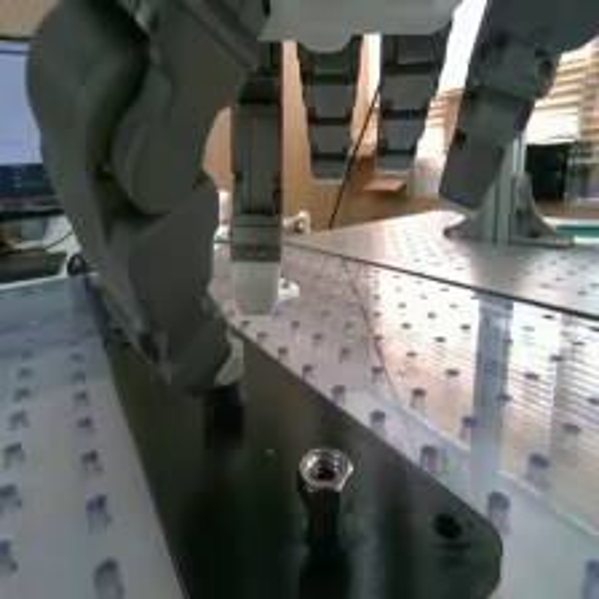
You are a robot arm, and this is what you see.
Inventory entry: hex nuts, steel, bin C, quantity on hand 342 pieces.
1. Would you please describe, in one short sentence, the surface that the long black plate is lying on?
It is lying on a clear, glossy tabletop with a regular pattern of holes.
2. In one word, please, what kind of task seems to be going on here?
Assembly
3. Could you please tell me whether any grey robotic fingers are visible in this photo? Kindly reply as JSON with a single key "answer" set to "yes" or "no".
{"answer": "yes"}
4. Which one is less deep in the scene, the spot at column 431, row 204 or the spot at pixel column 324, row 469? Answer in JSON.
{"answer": "spot at pixel column 324, row 469"}
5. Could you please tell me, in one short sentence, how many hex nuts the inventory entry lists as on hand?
The entry lists 342 pieces on hand.
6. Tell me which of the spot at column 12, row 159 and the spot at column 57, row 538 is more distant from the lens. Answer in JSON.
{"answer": "spot at column 12, row 159"}
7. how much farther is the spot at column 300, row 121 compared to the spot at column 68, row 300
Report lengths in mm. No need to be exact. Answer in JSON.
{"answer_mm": 2797}
